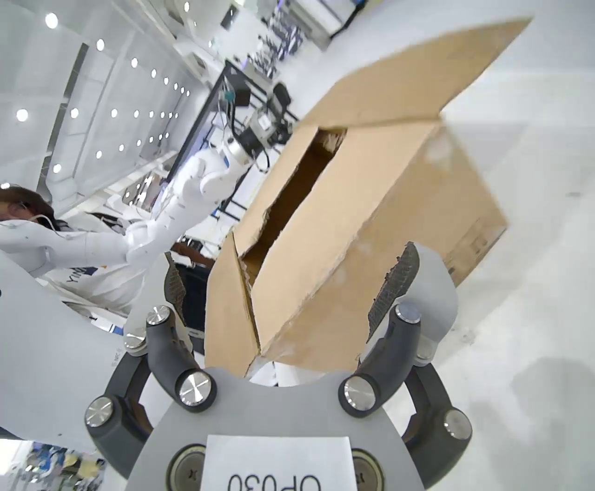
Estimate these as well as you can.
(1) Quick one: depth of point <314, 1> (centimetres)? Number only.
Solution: 310.9
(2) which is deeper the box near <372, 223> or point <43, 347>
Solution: point <43, 347>
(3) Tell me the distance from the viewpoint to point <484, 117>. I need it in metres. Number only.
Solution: 0.282
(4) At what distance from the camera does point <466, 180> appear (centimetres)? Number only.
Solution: 17.3
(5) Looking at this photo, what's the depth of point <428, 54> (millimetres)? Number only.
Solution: 185
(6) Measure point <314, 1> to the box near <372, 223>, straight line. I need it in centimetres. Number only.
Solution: 472.4
